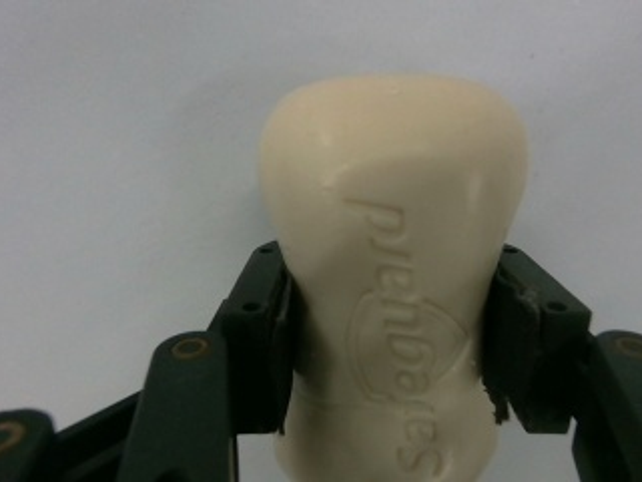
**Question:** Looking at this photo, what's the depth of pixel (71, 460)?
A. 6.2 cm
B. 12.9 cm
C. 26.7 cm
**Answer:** A

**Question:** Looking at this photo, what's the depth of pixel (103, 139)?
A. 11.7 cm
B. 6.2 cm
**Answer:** A

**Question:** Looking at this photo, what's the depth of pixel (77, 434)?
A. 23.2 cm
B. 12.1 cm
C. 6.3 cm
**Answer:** C

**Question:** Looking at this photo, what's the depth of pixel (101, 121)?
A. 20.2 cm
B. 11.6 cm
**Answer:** B

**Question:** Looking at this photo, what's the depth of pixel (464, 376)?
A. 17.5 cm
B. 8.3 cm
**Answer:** B

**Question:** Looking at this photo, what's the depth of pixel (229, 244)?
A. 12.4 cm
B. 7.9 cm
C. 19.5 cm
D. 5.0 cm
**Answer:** A

